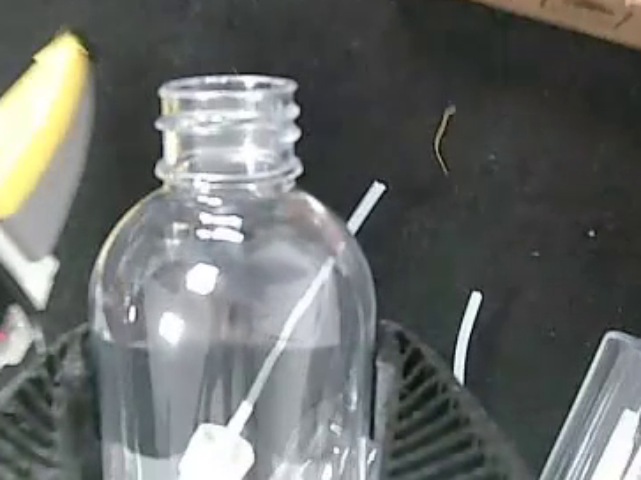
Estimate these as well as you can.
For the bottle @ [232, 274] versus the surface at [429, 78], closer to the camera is the bottle @ [232, 274].
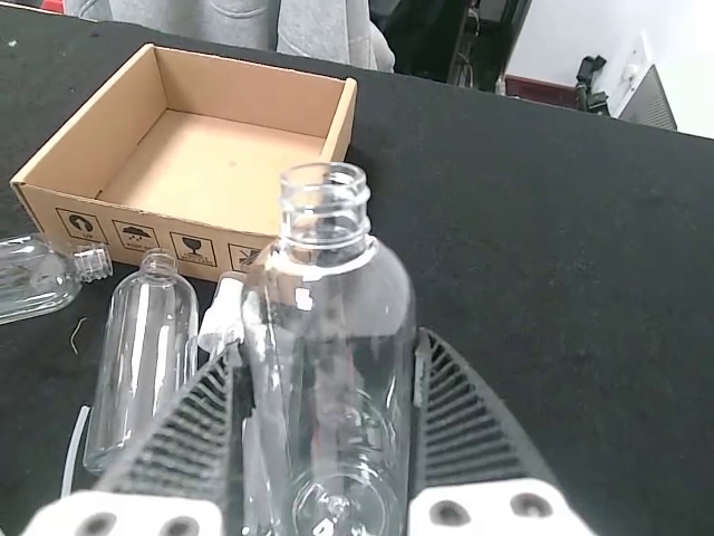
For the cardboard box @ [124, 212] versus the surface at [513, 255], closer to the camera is the cardboard box @ [124, 212].
